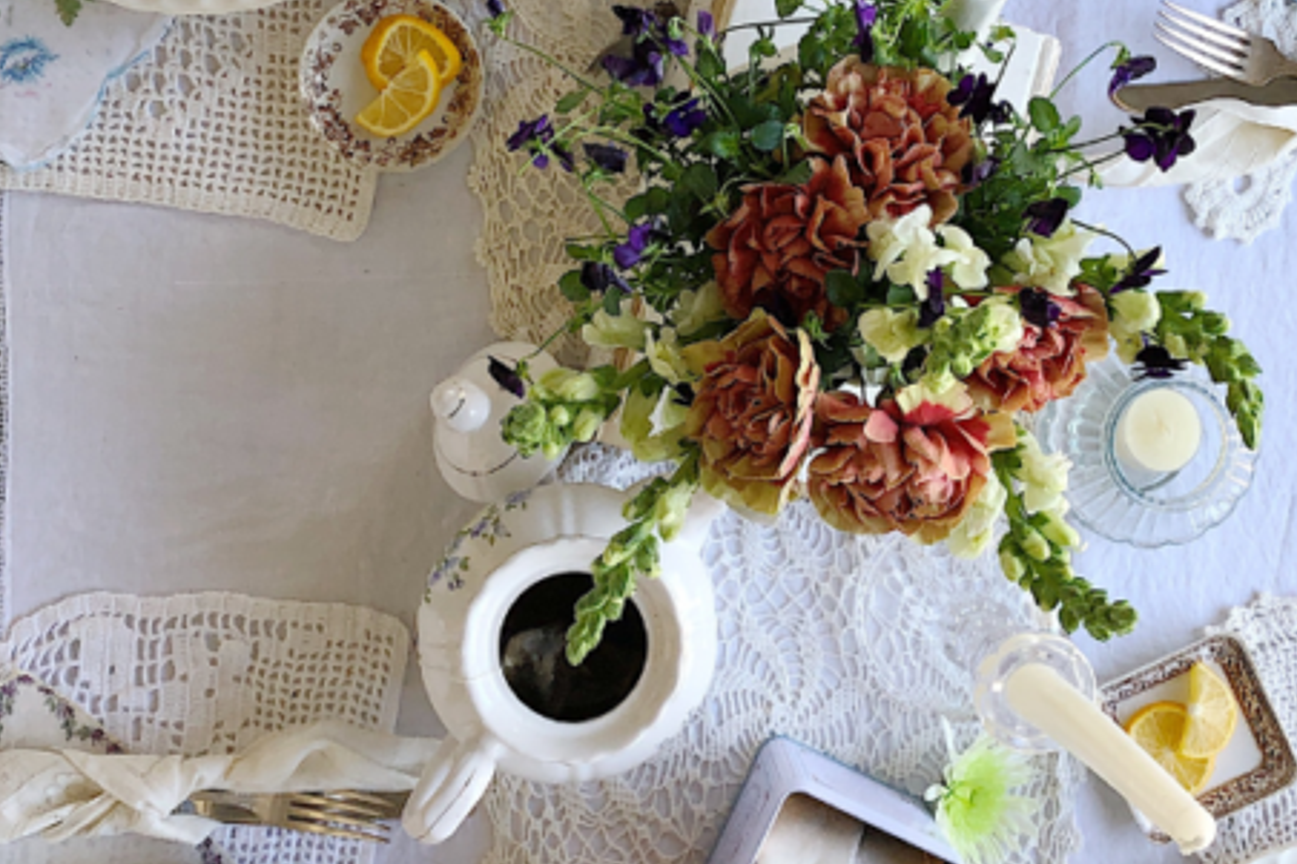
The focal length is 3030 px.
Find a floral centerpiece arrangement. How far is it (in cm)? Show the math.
Location: (850, 279)
Edge pixels: (509, 144), (1255, 414)
Apparent size = sqrt((1255 - 509)^2 + (414 - 144)^2) = 793 px
Actual size: about 30.2 cm
Depth = focal length * actual size / apparent size = 3030 * 30.2 / 793 = 115.4 cm
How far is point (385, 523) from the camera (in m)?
1.43
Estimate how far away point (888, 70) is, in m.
1.15
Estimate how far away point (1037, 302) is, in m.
1.14
